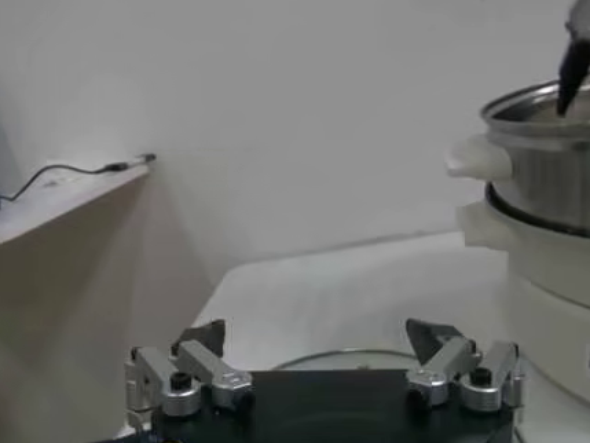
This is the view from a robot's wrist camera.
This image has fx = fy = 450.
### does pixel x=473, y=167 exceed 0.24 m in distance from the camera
Yes.

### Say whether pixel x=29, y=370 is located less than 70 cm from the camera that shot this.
No.

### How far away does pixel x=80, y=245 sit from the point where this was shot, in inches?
32.6 in.

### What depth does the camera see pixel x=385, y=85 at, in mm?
661 mm.

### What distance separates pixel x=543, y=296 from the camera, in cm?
34.2 cm.

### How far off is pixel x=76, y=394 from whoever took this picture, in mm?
941 mm.

